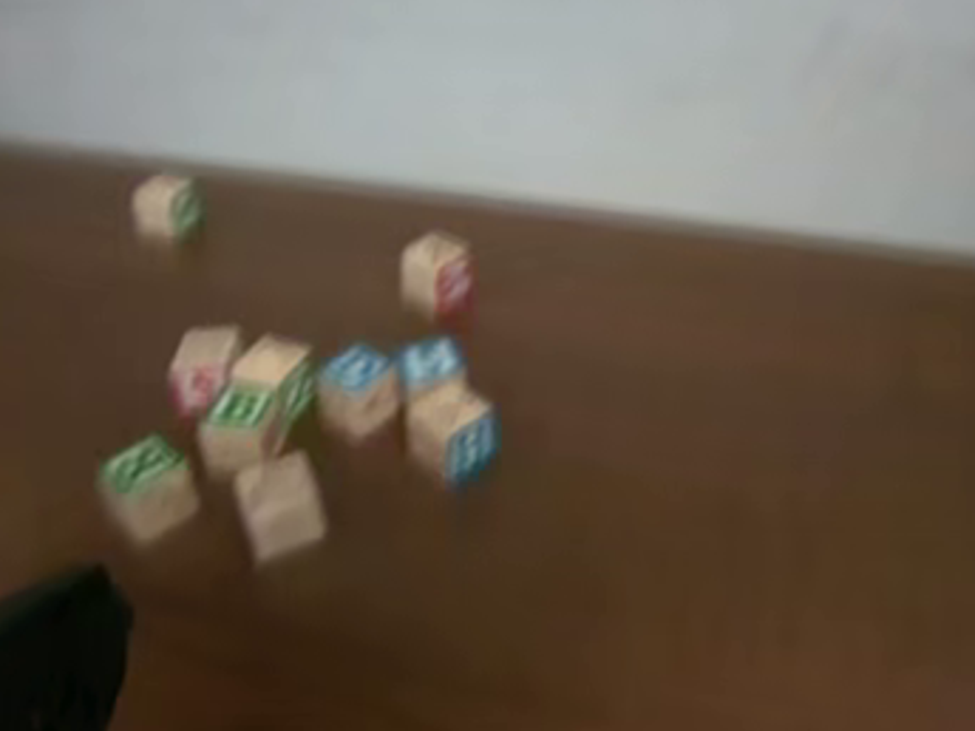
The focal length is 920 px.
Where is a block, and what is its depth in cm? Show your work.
Pixel: (145, 477)
Edge pixels: (108, 512), (189, 466)
Size in the image = √((189 - 108)² + (512 - 466)²) = 93 px
Actual size ≈ 4.0 cm
Distance = focal length × actual size / size in the image = 920 × 4.0 / 93 = 39.6 cm
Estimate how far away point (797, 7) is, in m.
0.565
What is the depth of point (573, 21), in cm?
60.4
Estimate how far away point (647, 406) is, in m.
0.496
